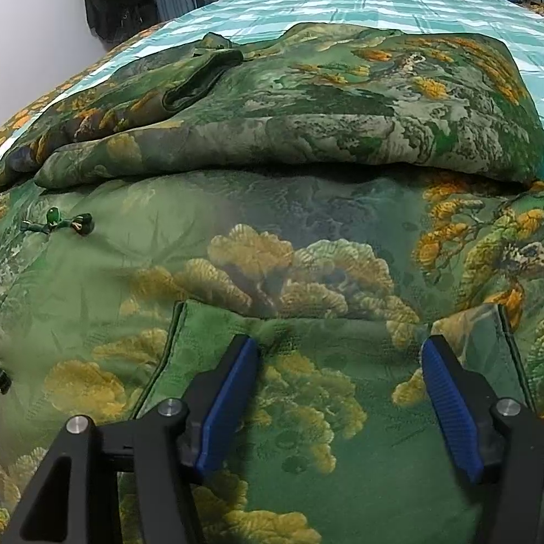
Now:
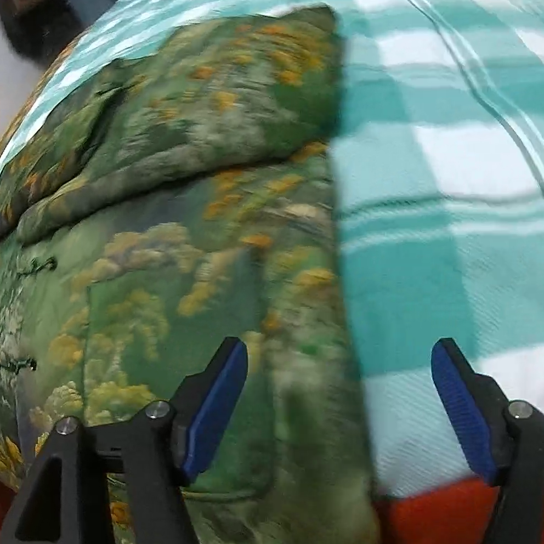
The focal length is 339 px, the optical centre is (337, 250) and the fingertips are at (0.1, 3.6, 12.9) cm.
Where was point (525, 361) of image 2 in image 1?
out of view
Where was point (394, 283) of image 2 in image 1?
out of view
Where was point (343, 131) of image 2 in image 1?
out of view
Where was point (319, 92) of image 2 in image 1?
[536, 123]
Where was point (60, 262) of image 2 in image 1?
[101, 227]
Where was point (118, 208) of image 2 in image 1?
[236, 178]
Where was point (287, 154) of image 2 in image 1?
[527, 182]
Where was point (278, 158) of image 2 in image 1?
[514, 184]
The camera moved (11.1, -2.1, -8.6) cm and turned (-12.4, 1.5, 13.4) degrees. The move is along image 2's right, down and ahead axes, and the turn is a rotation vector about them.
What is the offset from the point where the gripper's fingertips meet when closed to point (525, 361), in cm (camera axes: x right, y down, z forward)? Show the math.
Match in image 1: out of view, so can't triangulate
Depth ~ 14.8 cm
Right of the camera ~ 9.7 cm
Down from the camera ~ 5.7 cm
From the fingertips = (right, down, depth) - fingertips = (9.7, 5.7, 14.8) - (0.1, 3.6, 12.9) = (9.6, 2.1, 1.9) cm
Between the fingers? no
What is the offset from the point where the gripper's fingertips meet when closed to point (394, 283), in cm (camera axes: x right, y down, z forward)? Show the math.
Match in image 1: out of view, so can't triangulate
Depth ~ 17.9 cm
Right of the camera = (x - centre x) * depth / focal length = (394 - 337) * 17.9 / 339 = 3.0 cm
Down from the camera = (y - centre y) * depth / focal length = (283 - 250) * 17.9 / 339 = 1.7 cm
From the fingertips = (right, down, depth) - fingertips = (3.0, 1.7, 17.9) - (0.1, 3.6, 12.9) = (2.9, -1.9, 5.0) cm
Between the fingers? no
